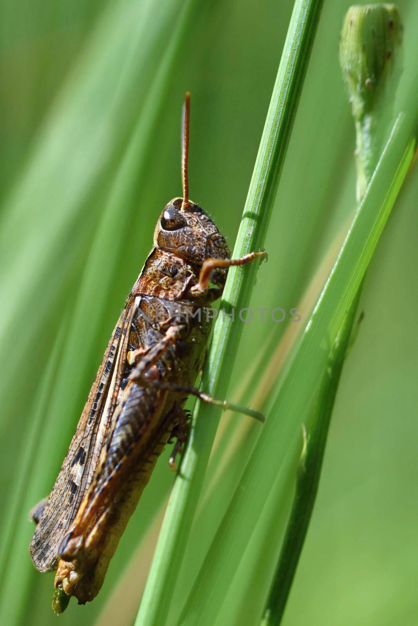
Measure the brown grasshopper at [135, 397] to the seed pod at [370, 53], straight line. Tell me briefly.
Straight line: 18 mm.
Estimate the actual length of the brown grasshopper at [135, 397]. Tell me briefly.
Estimated 25 mm.
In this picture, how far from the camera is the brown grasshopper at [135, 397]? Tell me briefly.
31 mm or so.
